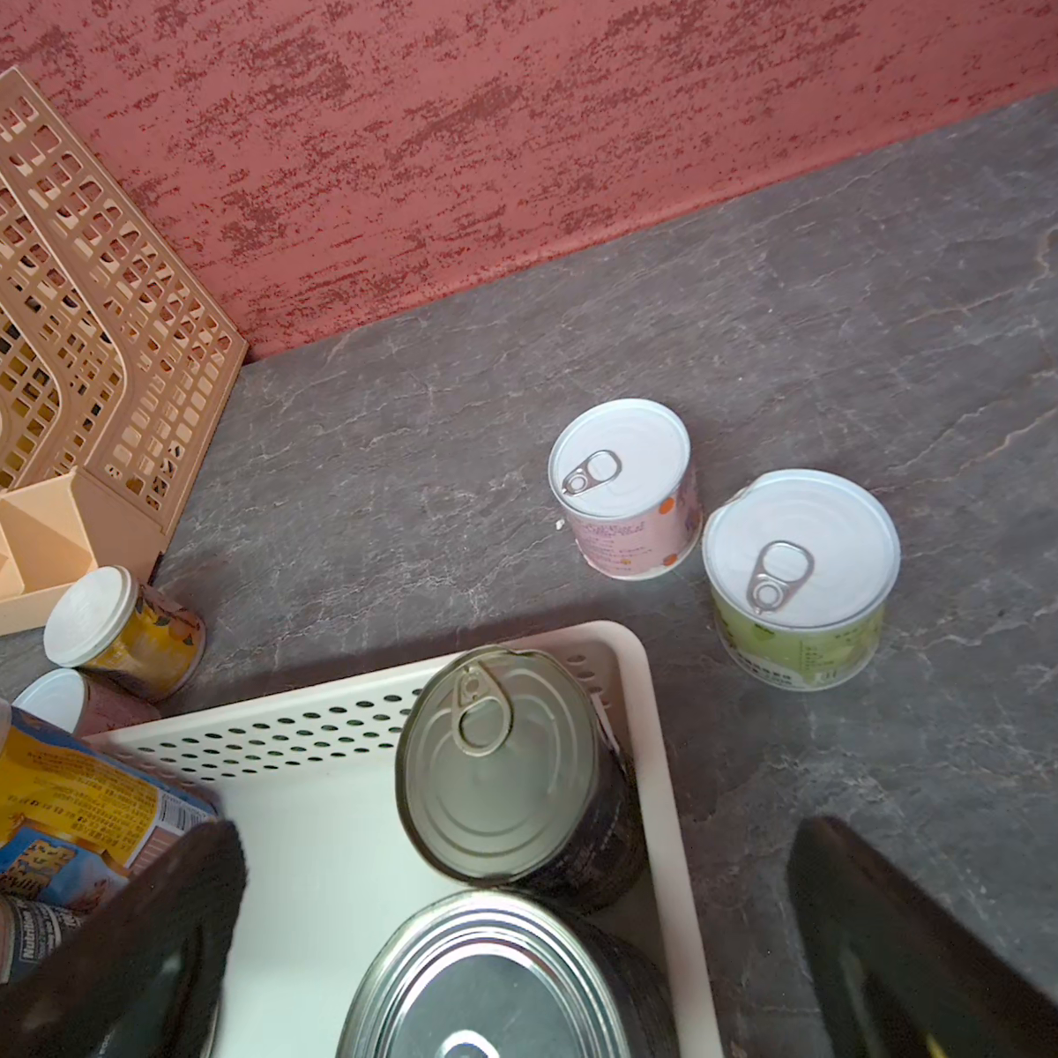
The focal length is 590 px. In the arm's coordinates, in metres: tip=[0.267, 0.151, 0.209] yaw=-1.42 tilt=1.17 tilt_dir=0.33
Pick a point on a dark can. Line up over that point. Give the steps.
Dark can: pixel (519, 802)
Spot straight below the gripper: (654, 936)
Offset right in the image ≈ -0.034 m
Offset up in the image ≈ 0.032 m
Image right, in the arm's axes = (cos(yaw), sin(yaw)) = (cos(-1.42), sin(-1.42)) = (0.150, -0.989)
Image up, in the arm's axes = (-sin(yaw), cos(yaw)) = (0.989, 0.150)
Move = offset right · image right + offset up · image up = -0.034 · (0.150, -0.989) + 0.032 · (0.989, 0.150) = (0.027, 0.038) m
Target = tip + move = (0.267, 0.151) + (0.027, 0.038) = (0.294, 0.189) m
Length of the move = √(0.027² + 0.038²) = 0.047 m
Lined up before moving (within 0.02 m)? 0.047 ≥ 0.02, so no
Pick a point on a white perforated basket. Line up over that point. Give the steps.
White perforated basket: pixel (290, 755)
Spot straight below the gripper: (654, 936)
Offset right in the image ≈ -0.193 m
Offset up in the image ≈ 0.086 m
Image right, in the arm's axes = (cos(yaw), sin(yaw)) = (cos(-1.42), sin(-1.42)) = (0.150, -0.989)
Image up, in the arm's axes = (-sin(yaw), cos(yaw)) = (0.989, 0.150)
Move = offset right · image right + offset up · image up = -0.193 · (0.150, -0.989) + 0.086 · (0.989, 0.150) = (0.056, 0.204) m
Target = tip + move = (0.267, 0.151) + (0.056, 0.204) = (0.323, 0.355) m
Length of the move = √(0.056² + 0.204²) = 0.212 m
Lined up before moving (within 0.02 m)? 0.212 ≥ 0.02, so no
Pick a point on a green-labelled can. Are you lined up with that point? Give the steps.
Green-labelled can: pixel (801, 541)
Spot straight below the gripper: (654, 936)
Offset right in the image ≈ 0.078 m
Offset up in the image ≈ 0.133 m
Image right, in the arm's axes = (cos(yaw), sin(yaw)) = (cos(-1.42), sin(-1.42)) = (0.150, -0.989)
Image up, in the arm's axes = (-sin(yaw), cos(yaw)) = (0.989, 0.150)
Move = offset right · image right + offset up · image up = 0.078 · (0.150, -0.989) + 0.133 · (0.989, 0.150) = (0.143, -0.057) m
Target = tip + move = (0.267, 0.151) + (0.143, -0.057) = (0.410, 0.094) m
Length of the move = √(0.143² + (-0.057)²) = 0.154 m
Lined up (within 0.02 m)? 0.154 ≥ 0.02, so no
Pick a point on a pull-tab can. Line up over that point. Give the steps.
Pull-tab can: pixel (619, 468)
Spot straight below the gripper: (654, 936)
Offset right in the image ≈ 0.005 m, ignoring height (the point only appears left of the landing spot because of the viewpoint)
Offset up in the image ≈ 0.195 m
Image right, in the arm's axes = (cos(yaw), sin(yaw)) = (cos(-1.42), sin(-1.42)) = (0.150, -0.989)
Image up, in the arm's axes = (-sin(yaw), cos(yaw)) = (0.989, 0.150)
Move = offset right · image right + offset up · image up = 0.005 · (0.150, -0.989) + 0.195 · (0.989, 0.150) = (0.194, 0.024) m
Target = tip + move = (0.267, 0.151) + (0.194, 0.024) = (0.461, 0.175) m
Length of the move = √(0.194² + 0.024²) = 0.195 m
Lined up before moving (within 0.02 m)? 0.195 ≥ 0.02, so no
